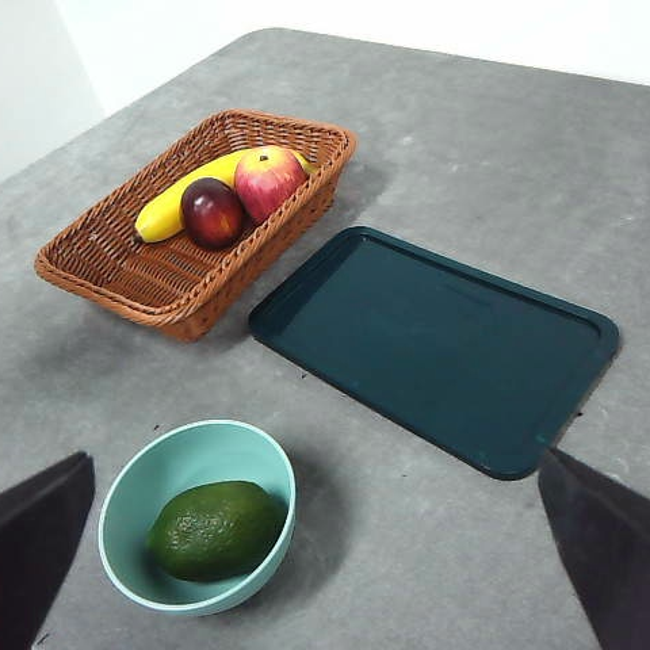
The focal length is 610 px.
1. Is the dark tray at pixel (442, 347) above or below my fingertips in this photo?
In the photo, the dark tray at pixel (442, 347) is above the fingertips.
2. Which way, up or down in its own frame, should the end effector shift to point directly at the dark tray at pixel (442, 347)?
For pointing at the dark tray at pixel (442, 347), the required vertical shift in the gripper's own frame is down.
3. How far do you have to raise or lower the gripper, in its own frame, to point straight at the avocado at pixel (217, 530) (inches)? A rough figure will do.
For the arm to point straight at the avocado at pixel (217, 530), its up/down shift in gripper coordinates is 7 in down.
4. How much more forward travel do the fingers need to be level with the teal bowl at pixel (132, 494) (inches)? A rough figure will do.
The teal bowl at pixel (132, 494) is 8 in ahead.
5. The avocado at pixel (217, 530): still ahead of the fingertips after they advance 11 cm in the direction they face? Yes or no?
Yes
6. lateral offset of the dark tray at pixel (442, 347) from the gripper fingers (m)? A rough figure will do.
I'd say 0.10 m right.
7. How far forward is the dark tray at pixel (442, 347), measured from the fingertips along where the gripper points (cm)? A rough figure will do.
The dark tray at pixel (442, 347) is 33 cm ahead.
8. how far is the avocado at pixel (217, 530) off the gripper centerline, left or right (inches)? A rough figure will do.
Something like 2 in left.
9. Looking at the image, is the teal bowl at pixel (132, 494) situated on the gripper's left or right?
Left.
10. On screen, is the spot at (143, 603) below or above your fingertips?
The spot at (143, 603) appears below the fingertips in the shot.
